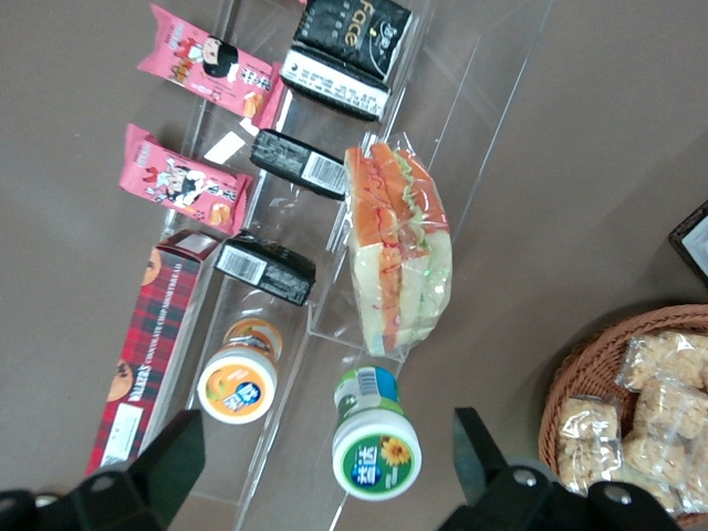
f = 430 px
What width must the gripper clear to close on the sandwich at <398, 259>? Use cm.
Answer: About 4.9cm across.
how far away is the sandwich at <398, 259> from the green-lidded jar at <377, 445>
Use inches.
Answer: Approximately 4.8in.
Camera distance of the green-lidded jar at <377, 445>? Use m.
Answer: Around 0.256m.
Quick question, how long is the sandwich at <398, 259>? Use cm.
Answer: Maybe 14.0cm.
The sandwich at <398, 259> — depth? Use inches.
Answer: It's roughly 8.2in from the lens.
